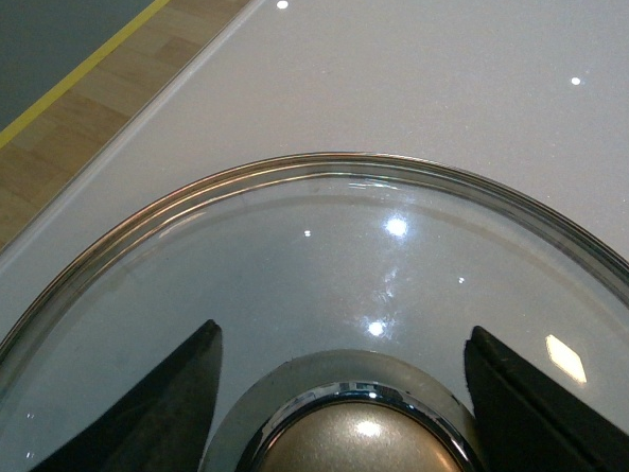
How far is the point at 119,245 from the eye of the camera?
0.556 feet

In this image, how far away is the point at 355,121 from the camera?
0.669 ft

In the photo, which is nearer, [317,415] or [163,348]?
[317,415]

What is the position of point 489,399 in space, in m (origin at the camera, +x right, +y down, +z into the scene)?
(0.036, 0.034, 0.087)

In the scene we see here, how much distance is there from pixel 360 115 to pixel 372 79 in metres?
0.028

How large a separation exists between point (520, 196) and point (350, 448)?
13.8 cm

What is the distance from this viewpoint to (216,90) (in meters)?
0.219

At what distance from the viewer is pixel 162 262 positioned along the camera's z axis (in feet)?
0.544

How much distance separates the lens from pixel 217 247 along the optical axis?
0.553 feet

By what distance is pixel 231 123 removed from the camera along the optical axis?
0.675ft

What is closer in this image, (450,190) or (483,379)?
(483,379)

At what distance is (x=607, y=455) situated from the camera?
0.062m

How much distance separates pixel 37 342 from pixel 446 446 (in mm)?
147

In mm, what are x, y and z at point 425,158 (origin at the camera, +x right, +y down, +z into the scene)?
(49, -34, 189)

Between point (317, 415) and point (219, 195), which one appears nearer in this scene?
point (317, 415)

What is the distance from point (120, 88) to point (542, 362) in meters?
1.412

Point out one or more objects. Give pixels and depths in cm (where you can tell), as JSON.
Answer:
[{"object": "glass lid", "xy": [315, 254]}, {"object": "steel-topped knob", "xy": [357, 454], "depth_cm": 6.9}]

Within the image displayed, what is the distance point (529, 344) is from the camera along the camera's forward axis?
0.145 meters
